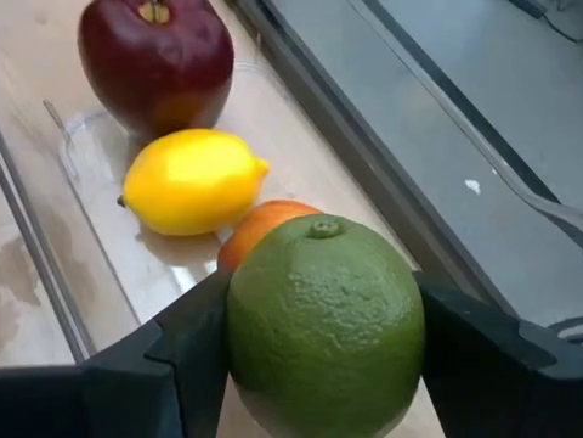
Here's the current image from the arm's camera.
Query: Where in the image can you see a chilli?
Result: Chilli not found
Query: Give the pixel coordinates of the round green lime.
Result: [324, 319]
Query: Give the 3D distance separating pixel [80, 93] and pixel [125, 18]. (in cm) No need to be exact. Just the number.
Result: 10
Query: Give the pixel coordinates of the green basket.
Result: Not found
